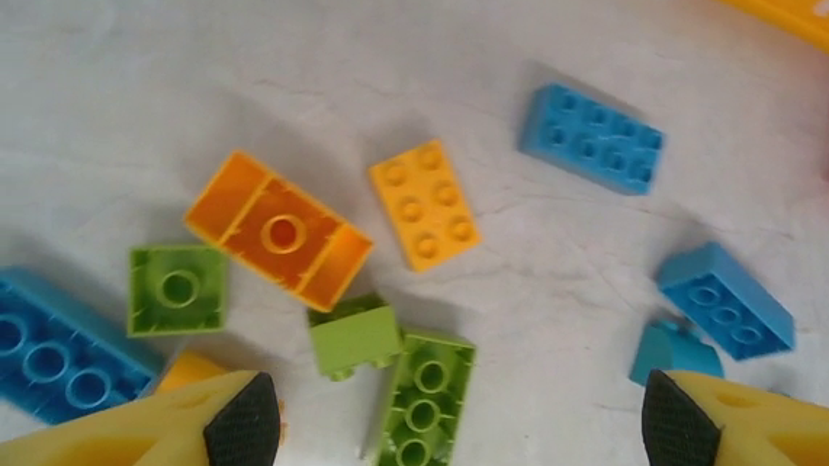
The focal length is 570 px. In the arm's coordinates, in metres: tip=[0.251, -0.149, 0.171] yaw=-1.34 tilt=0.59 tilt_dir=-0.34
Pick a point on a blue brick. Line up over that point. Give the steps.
Blue brick: at (572, 132)
Going straight down, the gripper lands at: (339, 290)
Gap right in the image ≈ 0.103 m
Gap up in the image ≈ 0.064 m
Image right, in the arm's axes = (cos(yaw), sin(yaw)) = (cos(-1.34), sin(-1.34)) = (0.229, -0.973)
Image up, in the arm's axes = (-sin(yaw), cos(yaw)) = (0.973, 0.229)
Move = gap right × image right + gap up × image up = 0.103 × (0.229, -0.973) + 0.064 × (0.973, 0.229) = (0.086, -0.086) m
Target = tip + move = (0.251, -0.149) + (0.086, -0.086) = (0.337, -0.235) m
Distance to move = √(0.086² + (-0.086)²) = 0.122 m
Already lined up (within 0.02 m)? 0.122 ≥ 0.02, so no
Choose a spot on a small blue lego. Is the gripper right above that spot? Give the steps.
Small blue lego: at (704, 282)
Going straight down, the gripper lands at: (339, 290)
Gap right in the image ≈ 0.169 m
Gap up in the image ≈ -0.005 m
Image right, in the arm's axes = (cos(yaw), sin(yaw)) = (cos(-1.34), sin(-1.34)) = (0.229, -0.973)
Image up, in the arm's axes = (-sin(yaw), cos(yaw)) = (0.973, 0.229)
Move = gap right × image right + gap up × image up = 0.169 × (0.229, -0.973) + (-0.005) × (0.973, 0.229) = (0.034, -0.166) m
Target = tip + move = (0.251, -0.149) + (0.034, -0.166) = (0.285, -0.315) m
Distance to move = √(0.034² + (-0.166)²) = 0.169 m
Lined up (within 0.02 m)? 0.169 ≥ 0.02, so no
